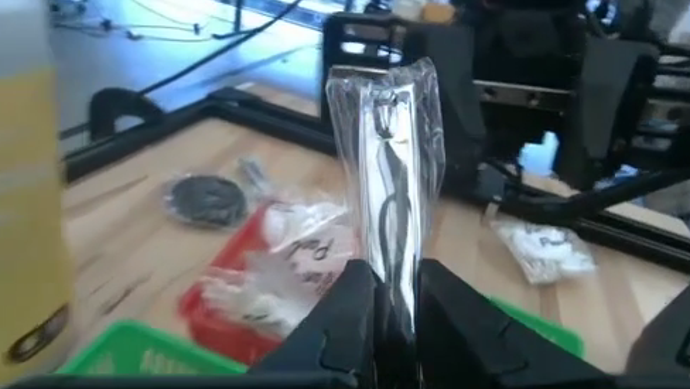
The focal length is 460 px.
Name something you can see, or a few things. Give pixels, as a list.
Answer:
- clear packet (388, 186)

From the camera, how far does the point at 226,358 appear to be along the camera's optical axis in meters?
0.25

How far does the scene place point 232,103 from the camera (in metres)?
0.69

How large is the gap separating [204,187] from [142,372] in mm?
258

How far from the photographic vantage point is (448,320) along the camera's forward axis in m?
0.08

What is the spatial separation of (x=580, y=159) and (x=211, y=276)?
0.22m

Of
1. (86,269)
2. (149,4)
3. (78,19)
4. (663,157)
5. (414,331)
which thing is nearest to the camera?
(414,331)

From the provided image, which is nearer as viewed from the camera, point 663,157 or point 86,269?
point 663,157

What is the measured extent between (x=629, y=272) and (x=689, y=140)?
15.62 inches

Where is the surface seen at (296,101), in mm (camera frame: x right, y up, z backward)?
(-82, 159, -787)

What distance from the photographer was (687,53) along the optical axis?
0.19 meters

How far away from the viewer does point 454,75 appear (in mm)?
180

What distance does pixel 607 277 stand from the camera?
0.51 metres

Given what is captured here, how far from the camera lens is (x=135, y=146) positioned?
538mm

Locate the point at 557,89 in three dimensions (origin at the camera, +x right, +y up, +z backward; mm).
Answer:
(97, 48, -206)

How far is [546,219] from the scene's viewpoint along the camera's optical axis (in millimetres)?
585

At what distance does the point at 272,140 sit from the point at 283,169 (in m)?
0.08

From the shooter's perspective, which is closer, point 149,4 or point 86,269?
point 86,269
